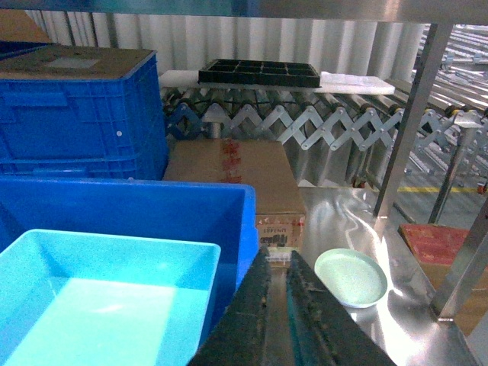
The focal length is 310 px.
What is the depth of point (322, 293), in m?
0.08
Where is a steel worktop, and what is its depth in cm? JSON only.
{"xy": [412, 321], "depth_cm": 68.6}
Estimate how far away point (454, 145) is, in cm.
112.1
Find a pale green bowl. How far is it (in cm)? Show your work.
Pixel: (351, 277)
Opposite edges: (326, 251), (377, 301)
Size in the image = √((377 − 326)² + (301 − 251)²) = 71 px
True size ≈ 18.2 cm
Distance from the camera = focal length × true size / size in the image = 310 × 18.2 / 71 = 79.5 cm
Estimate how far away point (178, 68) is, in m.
1.61
